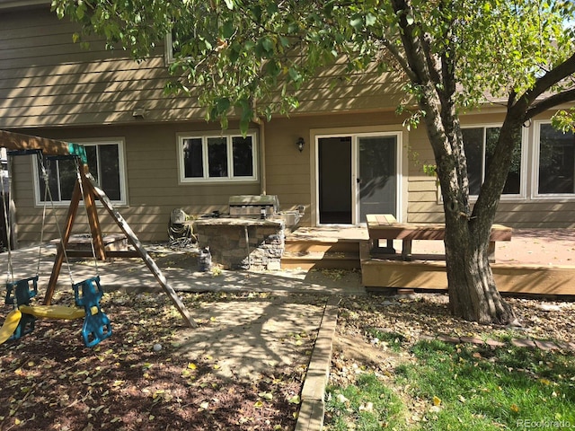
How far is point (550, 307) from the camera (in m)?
4.266
